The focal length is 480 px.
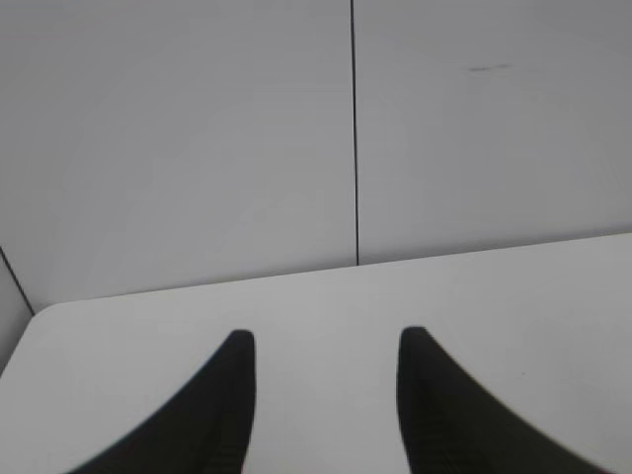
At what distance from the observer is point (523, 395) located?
17.29 inches

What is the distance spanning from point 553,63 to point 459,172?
0.146 meters

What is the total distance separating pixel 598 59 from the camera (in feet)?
1.669

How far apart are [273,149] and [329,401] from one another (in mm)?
264

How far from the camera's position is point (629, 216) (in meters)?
0.621

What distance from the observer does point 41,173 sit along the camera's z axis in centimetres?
52.2

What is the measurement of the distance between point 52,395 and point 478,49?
556 mm

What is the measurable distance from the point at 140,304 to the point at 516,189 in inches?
18.97

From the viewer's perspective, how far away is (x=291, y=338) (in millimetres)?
525

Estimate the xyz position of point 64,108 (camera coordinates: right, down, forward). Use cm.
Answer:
(-24.9, -11.2, 48.5)

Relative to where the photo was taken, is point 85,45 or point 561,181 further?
point 561,181

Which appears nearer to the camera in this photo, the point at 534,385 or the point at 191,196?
the point at 534,385

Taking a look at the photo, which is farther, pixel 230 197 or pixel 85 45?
pixel 230 197

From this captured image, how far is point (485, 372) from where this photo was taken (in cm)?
46.3

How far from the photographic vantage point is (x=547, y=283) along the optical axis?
550 millimetres

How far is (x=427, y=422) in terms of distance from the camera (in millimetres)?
90

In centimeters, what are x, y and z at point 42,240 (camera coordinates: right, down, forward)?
(-31.7, 2.3, 57.0)

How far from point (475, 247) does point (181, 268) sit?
14.87 inches

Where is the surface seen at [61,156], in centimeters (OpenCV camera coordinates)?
(-26.7, -6.7, 51.3)

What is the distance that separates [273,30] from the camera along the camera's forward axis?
46.1cm

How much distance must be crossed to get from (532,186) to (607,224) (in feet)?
0.412
